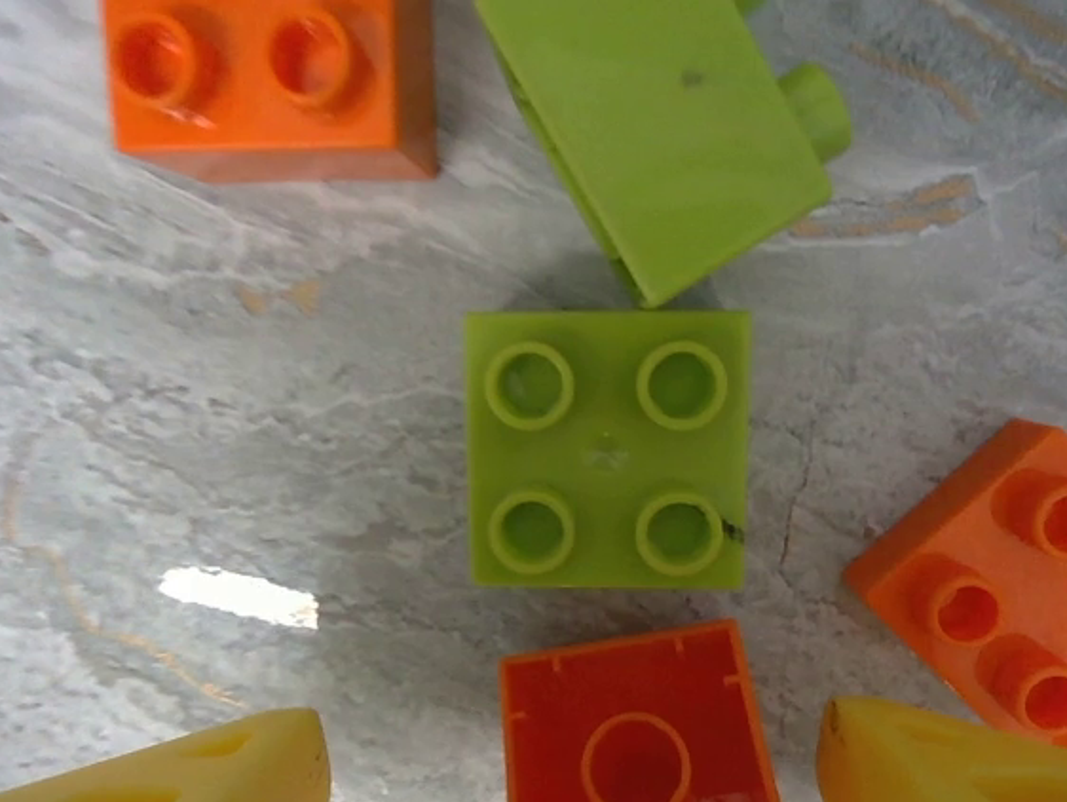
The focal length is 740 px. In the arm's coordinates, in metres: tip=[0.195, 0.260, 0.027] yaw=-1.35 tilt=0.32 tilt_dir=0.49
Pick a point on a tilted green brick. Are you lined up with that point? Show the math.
Tilted green brick: at (661, 133)
Going straight down, the gripper lands at: (573, 737)
Offset right in the image ≈ 0.011 m
Offset up in the image ≈ 0.066 m
Image right, in the arm's axes = (cos(yaw), sin(yaw)) = (cos(-1.35), sin(-1.35)) = (0.219, -0.976)
Image up, in the arm's axes = (-sin(yaw), cos(yaw)) = (0.976, 0.219)
Move = offset right × image right + offset up × image up = 0.011 × (0.219, -0.976) + 0.066 × (0.976, 0.219) = (0.067, 0.004) m
New position = tip + move = (0.195, 0.260) + (0.067, 0.004) = (0.262, 0.264) m
Length of the move = √(0.067² + 0.004²) = 0.067 m
Lined up (within 0.02 m)? 0.067 ≥ 0.02, so no
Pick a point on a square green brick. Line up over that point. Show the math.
Square green brick: at (604, 447)
Going straight down, the gripper lands at: (573, 737)
Offset right in the image ≈ 0.004 m
Offset up in the image ≈ 0.037 m
Image right, in the arm's axes = (cos(yaw), sin(yaw)) = (cos(-1.35), sin(-1.35)) = (0.219, -0.976)
Image up, in the arm's axes = (-sin(yaw), cos(yaw)) = (0.976, 0.219)
Move = offset right × image right + offset up × image up = 0.004 × (0.219, -0.976) + 0.037 × (0.976, 0.219) = (0.037, 0.004) m
New position = tip + move = (0.195, 0.260) + (0.037, 0.004) = (0.232, 0.264) m
Length of the move = √(0.037² + 0.004²) = 0.037 m
Lined up before the move (within 0.02 m)? 0.037 ≥ 0.02, so no
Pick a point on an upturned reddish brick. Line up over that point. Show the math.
Upturned reddish brick: at (648, 770)
Going straight down, the gripper lands at: (573, 737)
Offset right in the image ≈ 0.010 m
Offset up in the image ≈ -0.002 m
Image right, in the arm's axes = (cos(yaw), sin(yaw)) = (cos(-1.35), sin(-1.35)) = (0.219, -0.976)
Image up, in the arm's axes = (-sin(yaw), cos(yaw)) = (0.976, 0.219)
Move = offset right × image right + offset up × image up = 0.010 × (0.219, -0.976) + (-0.002) × (0.976, 0.219) = (0.000, -0.010) m
New position = tip + move = (0.195, 0.260) + (0.000, -0.010) = (0.195, 0.250) m
Length of the move = √(0.000² + (-0.010)²) = 0.010 m
Lined up before the move (within 0.02 m)? 0.010 < 0.02, so yes
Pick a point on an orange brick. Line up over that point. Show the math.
Orange brick: at (1018, 572)
Going straight down, the gripper lands at: (573, 737)
Offset right in the image ≈ 0.056 m
Offset up in the image ≈ 0.019 m
Image right, in the arm's axes = (cos(yaw), sin(yaw)) = (cos(-1.35), sin(-1.35)) = (0.219, -0.976)
Image up, in the arm's axes = (-sin(yaw), cos(yaw)) = (0.976, 0.219)
Move = offset right × image right + offset up × image up = 0.056 × (0.219, -0.976) + 0.019 × (0.976, 0.219) = (0.031, -0.050) m
New position = tip + move = (0.195, 0.260) + (0.031, -0.050) = (0.226, 0.210) m
Length of the move = √(0.031² + (-0.050)²) = 0.059 m
Lined up before the move (within 0.02 m)? 0.059 ≥ 0.02, so no
